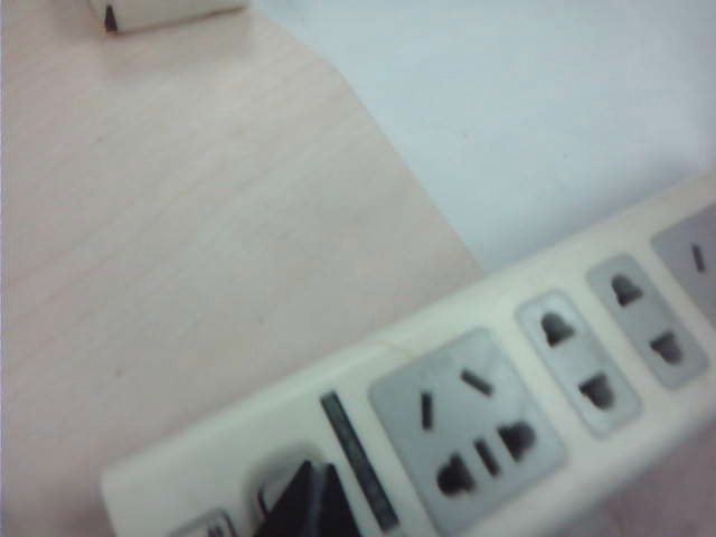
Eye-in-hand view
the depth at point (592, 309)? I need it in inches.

about 4.9 inches

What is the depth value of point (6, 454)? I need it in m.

about 0.127 metres

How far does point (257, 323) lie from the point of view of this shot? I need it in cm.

about 14.9 centimetres

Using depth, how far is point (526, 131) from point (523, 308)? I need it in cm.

about 9.3 centimetres

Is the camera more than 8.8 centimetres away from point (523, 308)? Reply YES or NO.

YES

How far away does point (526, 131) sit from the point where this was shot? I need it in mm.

about 190 millimetres

